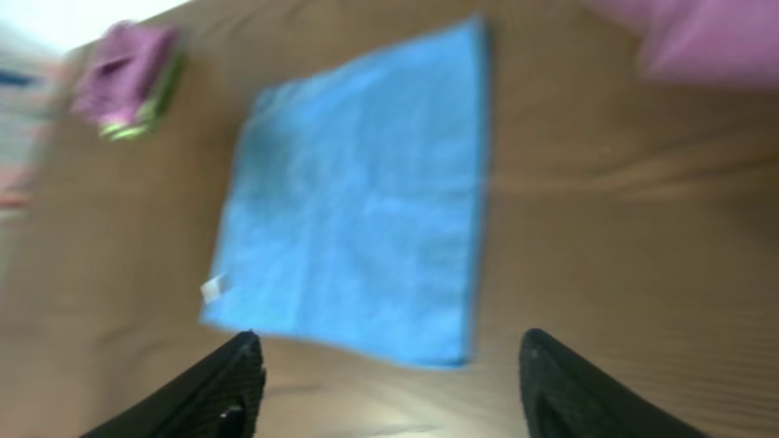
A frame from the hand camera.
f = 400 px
Does the purple cloth at [134, 48] surpass 2.1 inches in width?
Answer: yep
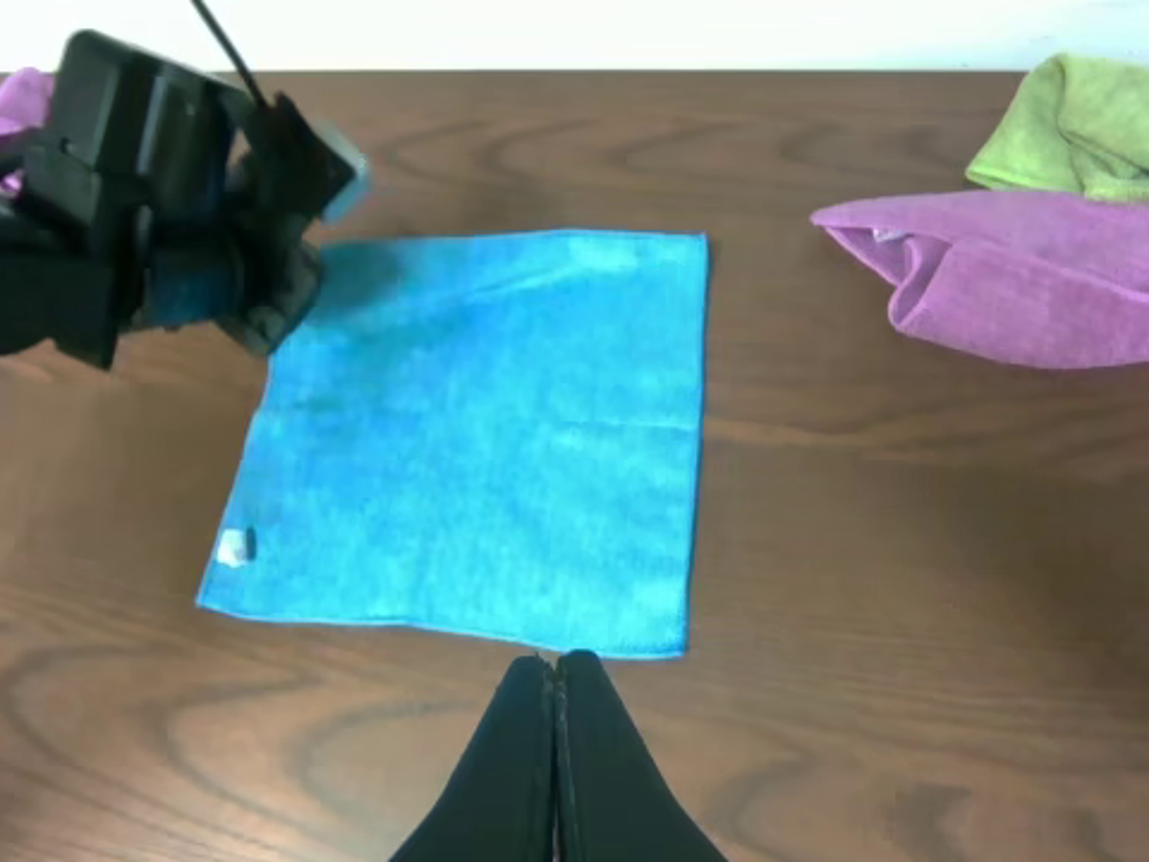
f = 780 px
Does the blue cloth at [463, 494] surpass 6.4 inches in width?
Answer: yep
